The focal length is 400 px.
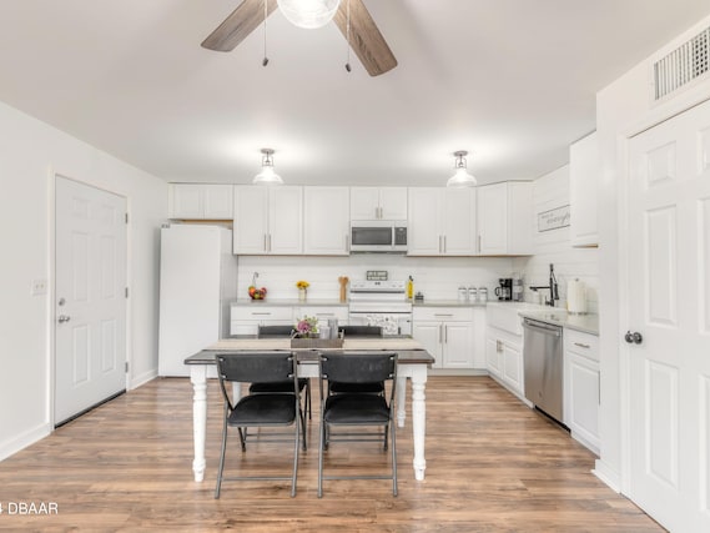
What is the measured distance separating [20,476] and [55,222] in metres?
1.79

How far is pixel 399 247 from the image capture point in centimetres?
493

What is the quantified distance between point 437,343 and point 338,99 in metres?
3.14

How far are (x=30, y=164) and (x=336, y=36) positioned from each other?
2.51 metres

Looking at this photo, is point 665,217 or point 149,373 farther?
point 149,373

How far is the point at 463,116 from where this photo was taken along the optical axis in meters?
2.86

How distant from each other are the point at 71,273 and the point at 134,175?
138 cm

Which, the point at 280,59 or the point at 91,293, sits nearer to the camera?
the point at 280,59

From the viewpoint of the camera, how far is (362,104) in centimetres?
267

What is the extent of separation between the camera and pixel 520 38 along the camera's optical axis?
191 centimetres

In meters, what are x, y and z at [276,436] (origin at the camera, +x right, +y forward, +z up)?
(-0.60, 3.05, -1.29)

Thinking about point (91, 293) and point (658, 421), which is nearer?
point (658, 421)

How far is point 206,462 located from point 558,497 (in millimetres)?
2161

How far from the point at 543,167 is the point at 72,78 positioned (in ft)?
13.4

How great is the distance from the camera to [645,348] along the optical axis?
2.10 metres

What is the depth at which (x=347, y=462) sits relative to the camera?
2.63 meters

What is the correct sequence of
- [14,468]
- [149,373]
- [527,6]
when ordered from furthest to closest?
[149,373], [14,468], [527,6]

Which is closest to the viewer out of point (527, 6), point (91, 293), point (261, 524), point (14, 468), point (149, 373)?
point (527, 6)

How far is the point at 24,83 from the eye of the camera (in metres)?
2.40

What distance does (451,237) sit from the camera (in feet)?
16.6

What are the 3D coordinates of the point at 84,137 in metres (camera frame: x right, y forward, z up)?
(-2.27, 3.38, 1.08)

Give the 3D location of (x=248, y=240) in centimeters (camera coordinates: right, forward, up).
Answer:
(-134, 507, 33)

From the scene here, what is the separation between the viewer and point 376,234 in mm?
4933
